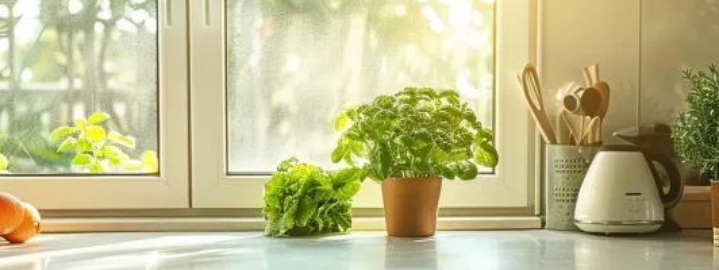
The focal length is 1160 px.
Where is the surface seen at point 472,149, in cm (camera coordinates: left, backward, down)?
(-23, -242, 3)

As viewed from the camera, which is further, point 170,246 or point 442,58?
point 442,58

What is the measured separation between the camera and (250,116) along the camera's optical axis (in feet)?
8.04

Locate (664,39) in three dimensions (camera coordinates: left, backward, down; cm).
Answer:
(-62, -245, -20)

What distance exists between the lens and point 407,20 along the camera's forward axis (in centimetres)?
247

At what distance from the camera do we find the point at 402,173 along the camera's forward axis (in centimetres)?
224

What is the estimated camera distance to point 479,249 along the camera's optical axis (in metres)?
2.07

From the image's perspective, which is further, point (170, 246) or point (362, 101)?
point (362, 101)

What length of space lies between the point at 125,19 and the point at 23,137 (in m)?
0.33

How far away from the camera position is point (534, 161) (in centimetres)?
248

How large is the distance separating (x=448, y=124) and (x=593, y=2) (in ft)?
1.46

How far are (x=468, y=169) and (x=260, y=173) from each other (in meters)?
0.45

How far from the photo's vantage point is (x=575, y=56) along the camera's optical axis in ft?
8.00

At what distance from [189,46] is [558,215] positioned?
0.83m

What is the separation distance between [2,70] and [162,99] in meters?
0.36

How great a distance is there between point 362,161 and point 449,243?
0.44m

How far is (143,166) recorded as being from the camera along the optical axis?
8.01ft

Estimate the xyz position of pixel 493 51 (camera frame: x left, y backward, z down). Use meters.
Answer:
(-0.28, -2.47, -0.18)

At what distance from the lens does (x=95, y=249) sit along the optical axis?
205cm

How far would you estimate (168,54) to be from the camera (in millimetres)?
2403
